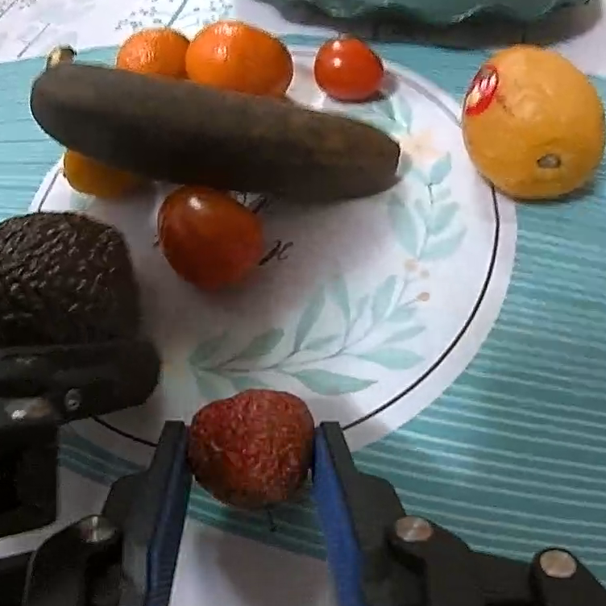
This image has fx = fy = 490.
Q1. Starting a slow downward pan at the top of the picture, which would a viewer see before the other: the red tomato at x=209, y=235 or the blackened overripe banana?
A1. the blackened overripe banana

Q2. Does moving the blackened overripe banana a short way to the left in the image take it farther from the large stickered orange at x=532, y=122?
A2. yes

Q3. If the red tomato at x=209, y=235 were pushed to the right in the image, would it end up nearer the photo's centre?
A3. yes

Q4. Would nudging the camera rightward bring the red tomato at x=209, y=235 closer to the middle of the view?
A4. no

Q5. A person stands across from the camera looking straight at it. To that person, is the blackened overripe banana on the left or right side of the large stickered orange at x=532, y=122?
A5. right

